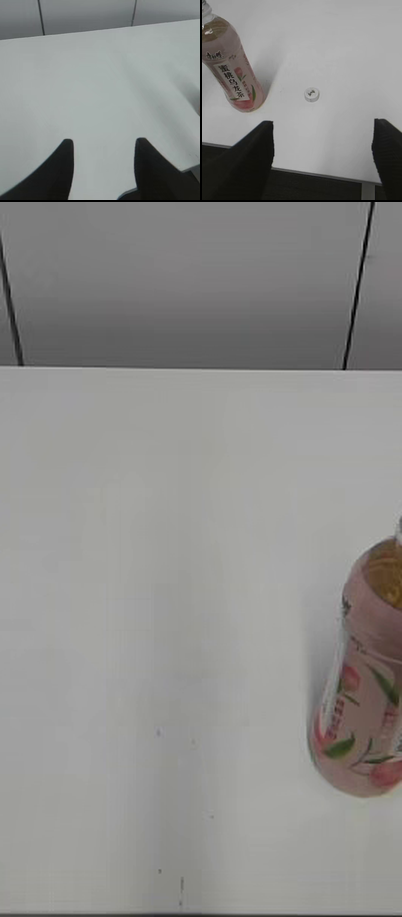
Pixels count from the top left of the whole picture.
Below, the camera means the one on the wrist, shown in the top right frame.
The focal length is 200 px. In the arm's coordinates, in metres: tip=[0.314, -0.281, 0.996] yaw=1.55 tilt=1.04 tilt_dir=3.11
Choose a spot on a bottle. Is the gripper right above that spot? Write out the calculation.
Bottle: pixel (236, 75)
Where the gripper would land: (318, 197)
Error right in the image: about -0.127 m
Error up in the image: about 0.152 m
Image right, in the arm's axes = (cos(yaw), sin(yaw)) = (cos(1.55), sin(1.55)) = (0.021, 1.000)
Image up, in the arm's axes = (-sin(yaw), cos(yaw)) = (-1.000, 0.021)
Move = error right * image right + error up * image up = -0.127 * (0.021, 1.000) + 0.152 * (-1.000, 0.021) = (-0.155, -0.124) m
New position = tip + move = (0.314, -0.281) + (-0.155, -0.124) = (0.159, -0.405) m
Distance to move = sqrt((-0.155)^2 + (-0.124)^2) = 0.198 m
Lined up (within 0.02 m)? 0.198 >= 0.02, so no
